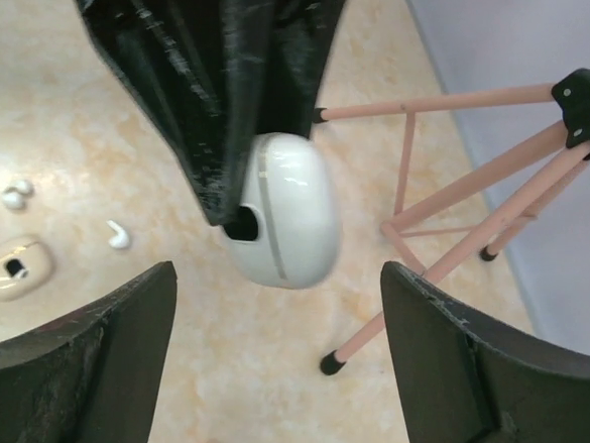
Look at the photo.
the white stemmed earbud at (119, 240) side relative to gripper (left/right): Left.
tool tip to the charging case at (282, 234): 2 centimetres.
